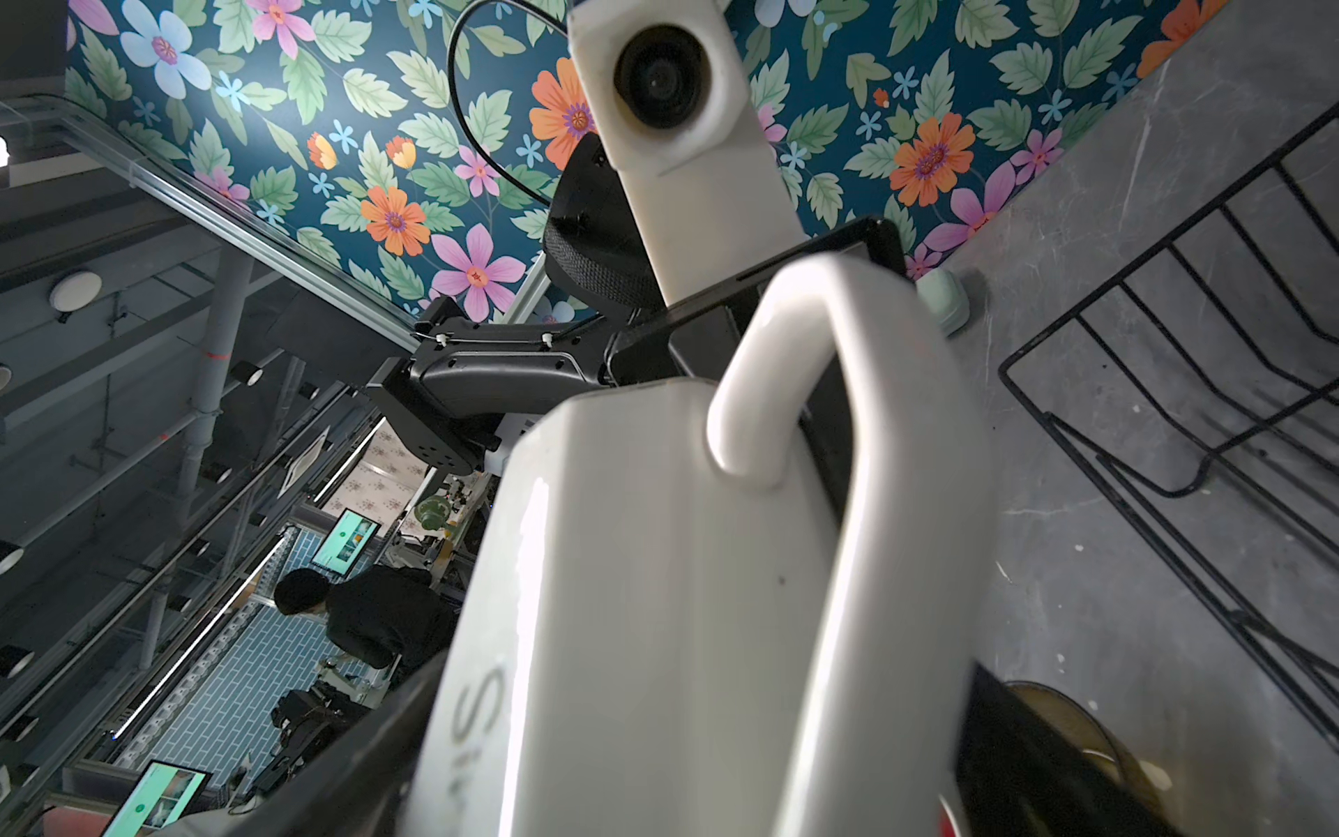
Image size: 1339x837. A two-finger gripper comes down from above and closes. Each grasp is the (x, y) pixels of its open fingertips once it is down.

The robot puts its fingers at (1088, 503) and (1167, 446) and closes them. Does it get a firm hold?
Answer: Yes

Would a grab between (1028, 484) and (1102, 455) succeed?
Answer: No

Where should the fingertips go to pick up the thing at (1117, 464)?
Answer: [[1112, 502], [1167, 470]]

